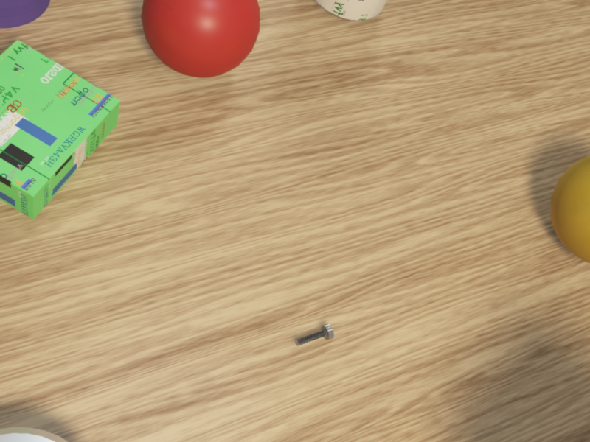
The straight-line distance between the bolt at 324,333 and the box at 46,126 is 208 mm.
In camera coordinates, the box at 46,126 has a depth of 473 mm.
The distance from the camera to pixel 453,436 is 474 mm.
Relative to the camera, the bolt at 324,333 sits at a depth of 478 mm.
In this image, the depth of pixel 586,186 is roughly 524 mm.
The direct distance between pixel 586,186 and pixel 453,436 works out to 187 mm.
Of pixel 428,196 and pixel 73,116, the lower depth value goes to pixel 73,116.
